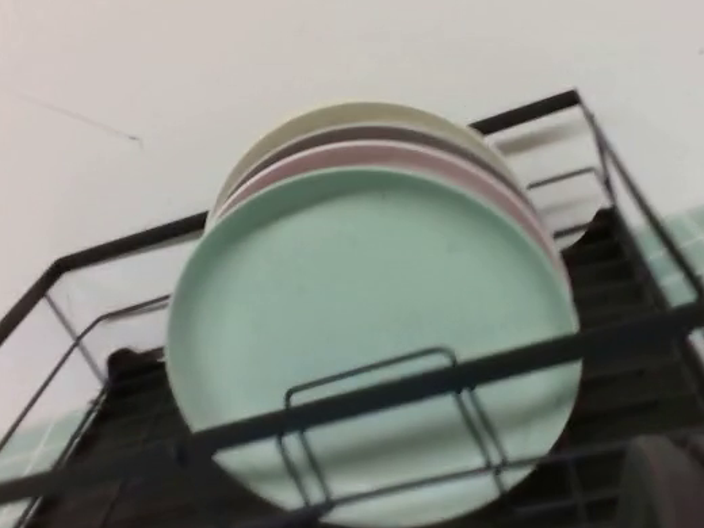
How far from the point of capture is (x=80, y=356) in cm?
59.5

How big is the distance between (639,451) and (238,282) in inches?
10.51

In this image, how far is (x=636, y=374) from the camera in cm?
42.7

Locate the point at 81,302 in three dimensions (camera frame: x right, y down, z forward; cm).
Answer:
(-19.0, 2.7, 57.8)

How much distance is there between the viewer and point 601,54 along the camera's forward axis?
0.50m

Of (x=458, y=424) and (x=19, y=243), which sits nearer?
(x=458, y=424)

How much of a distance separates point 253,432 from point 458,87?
0.932 feet

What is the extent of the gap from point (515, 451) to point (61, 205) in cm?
34.0

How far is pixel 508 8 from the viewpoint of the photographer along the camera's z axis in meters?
0.49

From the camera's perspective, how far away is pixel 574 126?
1.713ft

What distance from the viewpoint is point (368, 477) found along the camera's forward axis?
0.39 m

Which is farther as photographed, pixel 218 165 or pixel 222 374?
pixel 218 165

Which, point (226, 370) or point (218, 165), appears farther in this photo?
point (218, 165)

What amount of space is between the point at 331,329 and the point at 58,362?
315 millimetres

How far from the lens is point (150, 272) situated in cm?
56.5

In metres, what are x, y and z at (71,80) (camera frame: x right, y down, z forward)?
(-0.172, -0.113, 0.505)

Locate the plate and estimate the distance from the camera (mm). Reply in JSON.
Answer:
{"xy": [370, 341], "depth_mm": 364}

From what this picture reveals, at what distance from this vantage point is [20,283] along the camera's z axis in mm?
568
